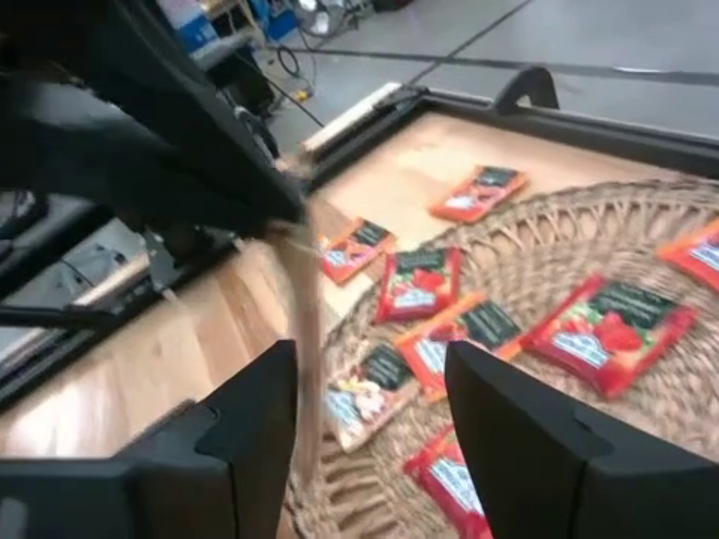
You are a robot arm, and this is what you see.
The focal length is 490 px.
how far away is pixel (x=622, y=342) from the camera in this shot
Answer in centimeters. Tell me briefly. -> The distance from the camera to pixel (x=622, y=342) is 28.9 centimeters.
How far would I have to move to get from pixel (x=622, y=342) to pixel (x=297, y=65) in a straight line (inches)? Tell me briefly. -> In the real scene, pixel (x=622, y=342) and pixel (x=297, y=65) are separated by 175.7 inches, point to point.
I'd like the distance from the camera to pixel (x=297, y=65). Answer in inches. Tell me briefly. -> Pixel (x=297, y=65) is at a depth of 168.8 inches.
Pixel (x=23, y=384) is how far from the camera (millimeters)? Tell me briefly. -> The range from the camera to pixel (x=23, y=384) is 558 millimeters.
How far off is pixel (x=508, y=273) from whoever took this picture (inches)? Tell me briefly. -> In this image, the depth of pixel (x=508, y=273) is roughly 14.7 inches.
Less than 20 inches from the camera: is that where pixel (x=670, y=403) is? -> yes
